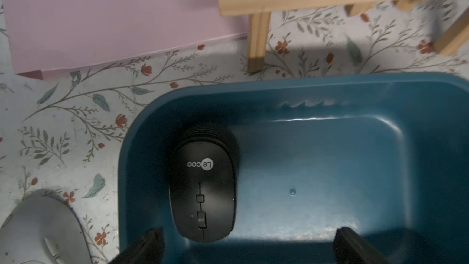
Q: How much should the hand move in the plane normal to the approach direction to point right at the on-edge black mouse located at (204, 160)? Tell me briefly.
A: Just 0.033 m to the left and 0.005 m up.
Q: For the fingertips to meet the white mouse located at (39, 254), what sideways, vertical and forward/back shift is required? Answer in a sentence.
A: Move 0.167 m to the left, 0.059 m down and 0.028 m forward.
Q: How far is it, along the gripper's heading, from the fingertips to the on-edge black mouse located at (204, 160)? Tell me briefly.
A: 0.057 m forward.
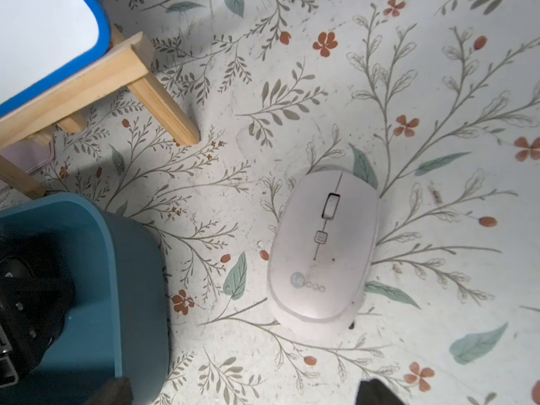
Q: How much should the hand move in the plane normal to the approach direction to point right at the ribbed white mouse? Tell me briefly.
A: Just 0.045 m to the right and 0.004 m up.
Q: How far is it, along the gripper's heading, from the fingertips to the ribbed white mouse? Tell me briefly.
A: 0.090 m forward.
